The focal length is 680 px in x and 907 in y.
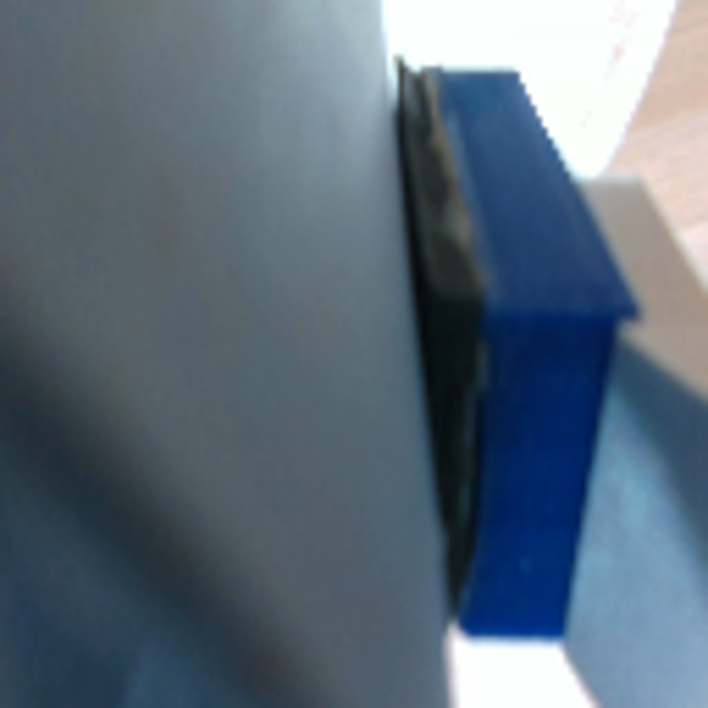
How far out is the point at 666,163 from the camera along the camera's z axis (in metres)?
0.235

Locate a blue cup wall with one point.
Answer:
(544, 362)

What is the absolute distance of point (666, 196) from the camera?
0.786 feet
